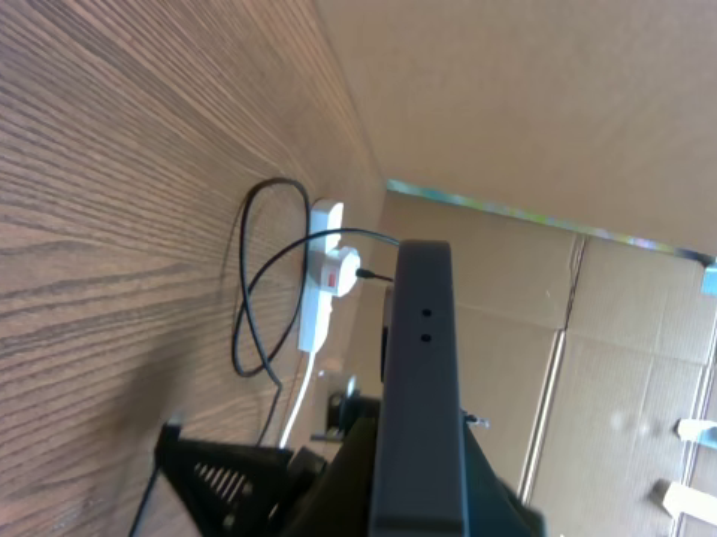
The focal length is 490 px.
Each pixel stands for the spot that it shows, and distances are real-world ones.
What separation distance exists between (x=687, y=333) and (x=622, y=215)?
0.334 m

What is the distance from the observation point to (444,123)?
0.666 metres

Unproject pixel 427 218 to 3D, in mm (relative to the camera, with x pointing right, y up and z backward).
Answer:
(159, 114, -1100)

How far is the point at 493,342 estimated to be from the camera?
1.043 m

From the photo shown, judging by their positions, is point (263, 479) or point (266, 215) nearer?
point (263, 479)

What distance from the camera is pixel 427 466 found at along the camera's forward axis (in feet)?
0.233

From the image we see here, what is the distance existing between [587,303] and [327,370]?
0.576 meters

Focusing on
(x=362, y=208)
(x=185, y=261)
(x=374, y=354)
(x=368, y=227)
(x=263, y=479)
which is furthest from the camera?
(x=374, y=354)

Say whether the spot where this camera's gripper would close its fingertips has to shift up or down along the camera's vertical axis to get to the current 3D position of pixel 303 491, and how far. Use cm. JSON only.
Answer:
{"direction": "down", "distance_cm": 10.2}

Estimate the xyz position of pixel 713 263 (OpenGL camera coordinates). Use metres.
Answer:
(0.760, 0.011, -0.986)

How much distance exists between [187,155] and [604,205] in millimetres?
758

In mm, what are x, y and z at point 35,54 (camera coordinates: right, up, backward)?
(-124, 82, -192)

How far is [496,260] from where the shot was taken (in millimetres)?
1063

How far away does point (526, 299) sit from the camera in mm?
1042

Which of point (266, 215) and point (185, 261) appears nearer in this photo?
point (185, 261)

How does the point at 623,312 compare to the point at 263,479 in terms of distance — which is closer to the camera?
the point at 263,479

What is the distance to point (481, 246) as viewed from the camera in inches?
42.23

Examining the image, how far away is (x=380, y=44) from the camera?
1.636 feet

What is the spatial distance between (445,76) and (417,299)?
49.6 cm

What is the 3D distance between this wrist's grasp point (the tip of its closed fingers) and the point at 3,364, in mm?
192

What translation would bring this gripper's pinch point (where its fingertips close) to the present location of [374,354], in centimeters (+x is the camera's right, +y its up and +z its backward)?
(3.1, -15.6, -98.3)

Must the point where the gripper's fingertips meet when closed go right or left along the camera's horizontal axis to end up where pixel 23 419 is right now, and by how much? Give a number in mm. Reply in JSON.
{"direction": "left", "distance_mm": 157}

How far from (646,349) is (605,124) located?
64.2 centimetres

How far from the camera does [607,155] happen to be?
635 millimetres

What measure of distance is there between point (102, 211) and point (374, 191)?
73.0 centimetres

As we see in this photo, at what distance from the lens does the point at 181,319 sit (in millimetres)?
346

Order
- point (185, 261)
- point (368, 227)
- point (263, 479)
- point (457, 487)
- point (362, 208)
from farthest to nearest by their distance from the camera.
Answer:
point (368, 227) > point (362, 208) > point (185, 261) > point (263, 479) > point (457, 487)
